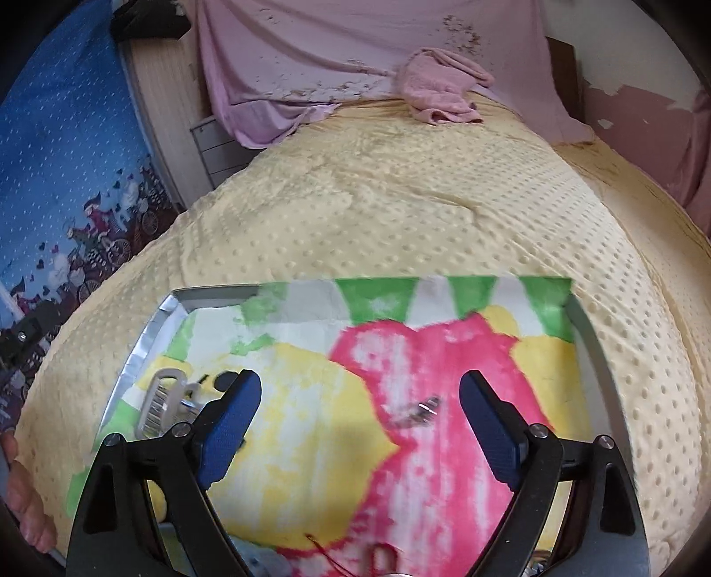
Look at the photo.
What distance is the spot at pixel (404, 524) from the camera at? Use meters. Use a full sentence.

From the viewpoint of this photo, the spot at pixel (404, 524) is 0.108 meters away.

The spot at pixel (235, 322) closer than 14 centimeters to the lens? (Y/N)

N

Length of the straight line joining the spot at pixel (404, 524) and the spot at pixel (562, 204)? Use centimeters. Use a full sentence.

The real-world distance between the spot at pixel (404, 524) and the spot at pixel (562, 204) is approximately 42.1 centimeters.

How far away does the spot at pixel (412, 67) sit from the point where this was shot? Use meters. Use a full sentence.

Looking through the camera, the spot at pixel (412, 67) is about 0.703 meters away.

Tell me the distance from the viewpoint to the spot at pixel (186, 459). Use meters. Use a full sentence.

The distance from the camera to the spot at pixel (186, 459) is 0.055 meters.

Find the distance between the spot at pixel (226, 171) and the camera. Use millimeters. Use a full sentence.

Looking through the camera, the spot at pixel (226, 171) is about 1079 millimeters away.

